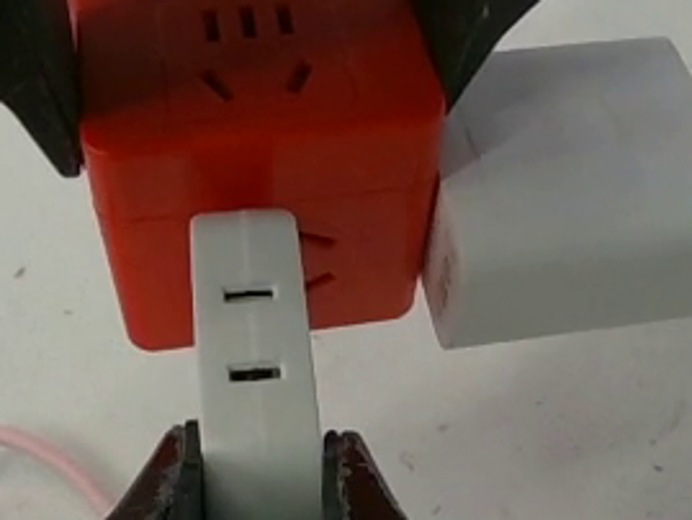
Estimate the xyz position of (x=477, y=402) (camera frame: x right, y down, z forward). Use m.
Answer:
(0.042, 0.045, 0.318)

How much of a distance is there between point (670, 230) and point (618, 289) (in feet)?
0.049

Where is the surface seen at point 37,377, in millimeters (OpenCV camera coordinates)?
(-129, 49, 417)

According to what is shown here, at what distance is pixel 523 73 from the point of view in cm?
19.4

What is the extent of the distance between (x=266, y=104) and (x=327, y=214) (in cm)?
2.4

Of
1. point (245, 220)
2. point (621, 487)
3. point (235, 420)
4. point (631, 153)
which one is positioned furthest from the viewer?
point (621, 487)

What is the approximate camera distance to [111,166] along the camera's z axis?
0.517 feet

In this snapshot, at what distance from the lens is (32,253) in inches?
18.44

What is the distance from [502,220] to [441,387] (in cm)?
16.1

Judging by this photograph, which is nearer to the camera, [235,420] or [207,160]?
[235,420]

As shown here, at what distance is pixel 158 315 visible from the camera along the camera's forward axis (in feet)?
0.621

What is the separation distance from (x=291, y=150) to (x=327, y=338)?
0.672ft

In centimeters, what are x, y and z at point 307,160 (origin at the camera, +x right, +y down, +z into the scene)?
(-0.6, -1.6, 16.3)

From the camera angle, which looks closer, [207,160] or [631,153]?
[207,160]

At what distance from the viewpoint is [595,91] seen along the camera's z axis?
192 mm

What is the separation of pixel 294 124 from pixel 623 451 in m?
0.174

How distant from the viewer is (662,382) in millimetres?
295

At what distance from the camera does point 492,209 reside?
0.175 metres

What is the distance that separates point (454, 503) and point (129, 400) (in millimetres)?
144

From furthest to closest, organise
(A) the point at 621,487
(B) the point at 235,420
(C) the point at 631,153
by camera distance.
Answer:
(A) the point at 621,487
(C) the point at 631,153
(B) the point at 235,420

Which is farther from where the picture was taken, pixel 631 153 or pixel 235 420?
pixel 631 153

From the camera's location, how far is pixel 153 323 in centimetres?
19.1

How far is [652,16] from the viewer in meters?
0.383
